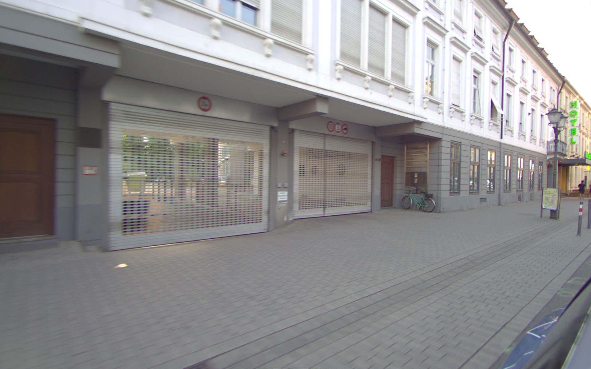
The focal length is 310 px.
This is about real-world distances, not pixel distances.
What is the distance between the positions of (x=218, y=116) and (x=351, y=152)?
7.62 meters

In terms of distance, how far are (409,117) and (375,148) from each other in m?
2.09

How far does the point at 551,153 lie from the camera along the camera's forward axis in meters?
27.2

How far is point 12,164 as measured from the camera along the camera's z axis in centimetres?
622

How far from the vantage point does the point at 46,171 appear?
6567 mm

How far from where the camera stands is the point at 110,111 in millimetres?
7014

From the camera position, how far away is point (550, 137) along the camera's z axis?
26951mm

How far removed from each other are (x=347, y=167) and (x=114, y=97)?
8.40m

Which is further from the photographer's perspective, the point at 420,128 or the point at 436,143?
the point at 436,143

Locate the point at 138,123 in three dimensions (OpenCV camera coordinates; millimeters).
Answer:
(-3751, -1363, 7461)

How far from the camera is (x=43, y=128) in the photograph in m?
6.51

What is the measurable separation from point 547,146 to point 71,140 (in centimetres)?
3338

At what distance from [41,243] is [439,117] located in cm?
1419

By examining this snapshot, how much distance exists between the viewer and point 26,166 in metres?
6.37

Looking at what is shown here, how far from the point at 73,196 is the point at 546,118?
3351 cm

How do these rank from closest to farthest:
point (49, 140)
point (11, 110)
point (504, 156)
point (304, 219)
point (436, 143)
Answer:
point (11, 110) < point (49, 140) < point (304, 219) < point (436, 143) < point (504, 156)

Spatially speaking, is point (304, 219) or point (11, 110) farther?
point (304, 219)

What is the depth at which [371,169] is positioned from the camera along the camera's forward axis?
1342 centimetres

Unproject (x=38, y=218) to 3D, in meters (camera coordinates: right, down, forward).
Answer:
(-5.37, 0.77, 6.50)

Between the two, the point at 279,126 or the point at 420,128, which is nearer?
the point at 279,126

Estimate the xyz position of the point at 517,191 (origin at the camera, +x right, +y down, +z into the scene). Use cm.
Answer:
(1553, 71, 2097)

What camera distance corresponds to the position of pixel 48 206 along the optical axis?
661 cm

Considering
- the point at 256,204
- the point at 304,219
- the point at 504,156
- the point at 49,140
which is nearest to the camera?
the point at 49,140
